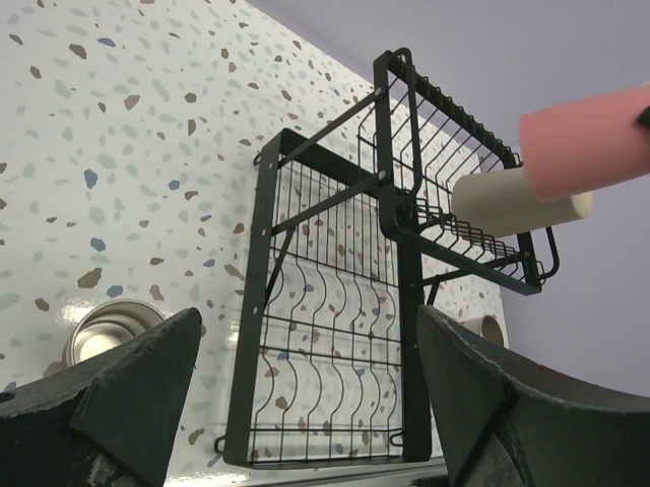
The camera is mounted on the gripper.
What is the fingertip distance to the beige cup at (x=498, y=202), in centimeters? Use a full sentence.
The beige cup at (x=498, y=202) is located 35.7 cm from the end effector's fingertips.
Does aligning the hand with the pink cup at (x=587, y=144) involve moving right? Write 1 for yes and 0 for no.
1
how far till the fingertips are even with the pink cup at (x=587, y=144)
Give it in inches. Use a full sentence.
In the pointing direction, the distance still to close between the jaws and the pink cup at (x=587, y=144) is 6.6 in.
